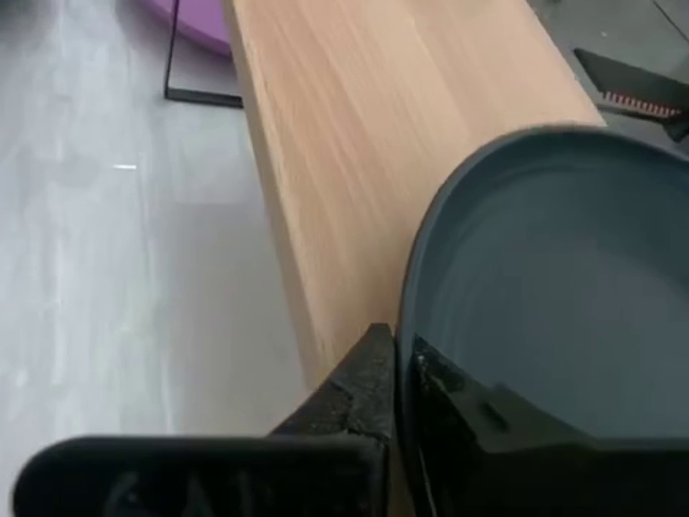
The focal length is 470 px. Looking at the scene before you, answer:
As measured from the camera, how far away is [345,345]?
0.117 metres

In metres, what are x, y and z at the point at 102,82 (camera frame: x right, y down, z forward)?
(-0.156, -0.113, 0.300)

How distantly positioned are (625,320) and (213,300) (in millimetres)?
193

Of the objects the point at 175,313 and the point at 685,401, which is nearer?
the point at 685,401

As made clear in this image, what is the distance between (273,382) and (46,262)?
129 millimetres

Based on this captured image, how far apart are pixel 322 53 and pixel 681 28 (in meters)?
4.482

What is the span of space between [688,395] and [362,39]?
0.170m

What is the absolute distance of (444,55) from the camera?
0.204 m

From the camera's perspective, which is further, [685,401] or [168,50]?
[168,50]

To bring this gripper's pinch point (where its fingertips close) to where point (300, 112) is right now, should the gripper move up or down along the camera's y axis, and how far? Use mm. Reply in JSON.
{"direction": "up", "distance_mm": 66}

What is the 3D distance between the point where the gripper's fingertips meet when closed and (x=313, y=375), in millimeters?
24

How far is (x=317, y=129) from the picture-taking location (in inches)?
5.91

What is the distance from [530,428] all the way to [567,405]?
8.3 cm

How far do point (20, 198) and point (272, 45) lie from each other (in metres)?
0.173

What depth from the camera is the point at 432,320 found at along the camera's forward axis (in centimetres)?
12.4

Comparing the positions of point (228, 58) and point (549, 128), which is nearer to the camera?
point (549, 128)

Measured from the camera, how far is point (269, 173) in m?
0.137

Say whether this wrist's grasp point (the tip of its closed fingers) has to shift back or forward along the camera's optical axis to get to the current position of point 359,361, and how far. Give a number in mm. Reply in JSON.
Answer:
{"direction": "back", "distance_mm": 26}

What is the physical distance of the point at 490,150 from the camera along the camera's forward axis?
5.42 inches

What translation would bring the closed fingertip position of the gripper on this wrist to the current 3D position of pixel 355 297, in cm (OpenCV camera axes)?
(-0.8, -0.8, 1.7)

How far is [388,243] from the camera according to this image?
140mm

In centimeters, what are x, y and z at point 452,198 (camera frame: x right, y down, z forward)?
(3.0, -1.7, 13.0)

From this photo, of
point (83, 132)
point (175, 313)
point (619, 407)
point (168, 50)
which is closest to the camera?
point (619, 407)

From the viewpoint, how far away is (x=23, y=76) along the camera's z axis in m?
0.280

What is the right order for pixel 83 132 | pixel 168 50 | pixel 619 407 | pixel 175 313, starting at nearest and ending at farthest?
pixel 619 407, pixel 175 313, pixel 83 132, pixel 168 50

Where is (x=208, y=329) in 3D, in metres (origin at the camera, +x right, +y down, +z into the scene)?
(-0.071, 0.037, 0.244)

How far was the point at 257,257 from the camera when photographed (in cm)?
27.7
